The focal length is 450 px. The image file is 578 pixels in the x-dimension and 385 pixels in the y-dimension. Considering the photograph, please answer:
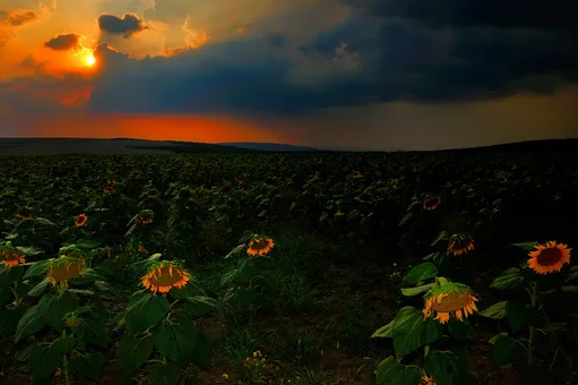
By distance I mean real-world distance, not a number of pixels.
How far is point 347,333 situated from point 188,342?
6.79 ft

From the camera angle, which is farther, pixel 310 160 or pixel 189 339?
pixel 310 160

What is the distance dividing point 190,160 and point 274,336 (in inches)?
1060

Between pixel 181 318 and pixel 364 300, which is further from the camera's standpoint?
pixel 364 300

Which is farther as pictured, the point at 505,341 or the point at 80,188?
the point at 80,188

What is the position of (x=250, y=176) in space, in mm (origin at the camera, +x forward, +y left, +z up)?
(17172, 1491, 630)

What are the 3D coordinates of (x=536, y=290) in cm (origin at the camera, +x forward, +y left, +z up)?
(341, -185, -73)

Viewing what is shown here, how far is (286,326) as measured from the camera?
4964mm

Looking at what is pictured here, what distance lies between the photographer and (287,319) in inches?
203

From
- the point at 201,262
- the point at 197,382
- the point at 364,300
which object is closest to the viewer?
the point at 197,382

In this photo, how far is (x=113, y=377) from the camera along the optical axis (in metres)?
4.13

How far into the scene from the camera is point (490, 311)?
3477 mm

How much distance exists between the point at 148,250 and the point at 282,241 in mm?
2341

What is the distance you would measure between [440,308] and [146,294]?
6.68 ft

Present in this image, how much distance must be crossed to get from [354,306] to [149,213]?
11.5ft

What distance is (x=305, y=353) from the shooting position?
428cm

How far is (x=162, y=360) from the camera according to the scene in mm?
3441

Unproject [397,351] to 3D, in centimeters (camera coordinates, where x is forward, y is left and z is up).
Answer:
(244, -58, -86)

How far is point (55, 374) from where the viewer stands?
13.2ft

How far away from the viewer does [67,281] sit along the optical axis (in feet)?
11.4

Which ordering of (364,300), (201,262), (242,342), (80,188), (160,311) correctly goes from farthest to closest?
1. (80,188)
2. (201,262)
3. (364,300)
4. (242,342)
5. (160,311)

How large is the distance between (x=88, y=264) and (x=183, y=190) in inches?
167

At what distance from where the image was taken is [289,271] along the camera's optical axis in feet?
22.6
